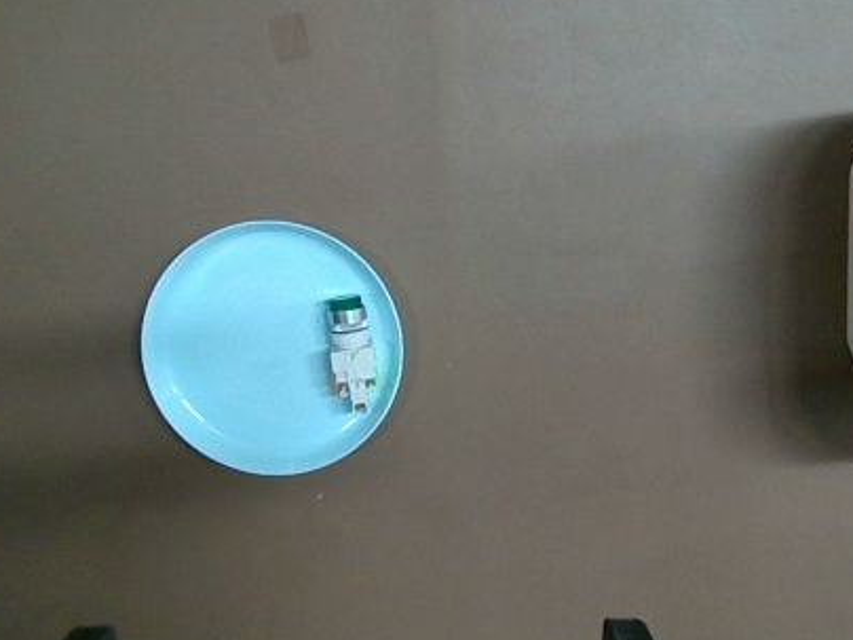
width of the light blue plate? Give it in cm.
18.5 centimetres
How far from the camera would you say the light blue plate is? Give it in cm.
58.8 centimetres
